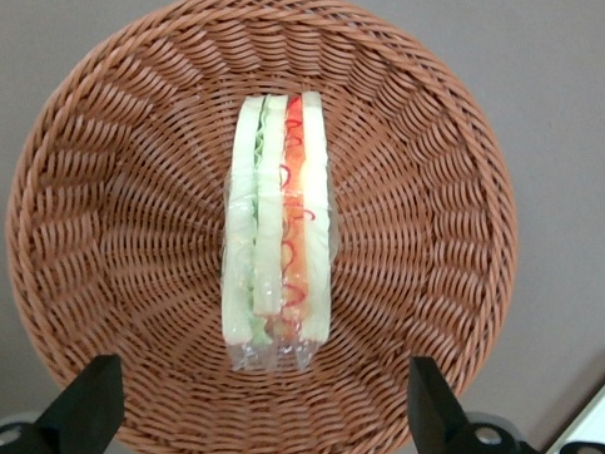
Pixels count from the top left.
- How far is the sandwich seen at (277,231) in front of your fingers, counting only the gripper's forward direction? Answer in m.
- 0.068 m
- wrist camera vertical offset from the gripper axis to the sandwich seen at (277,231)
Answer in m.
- 0.031 m up
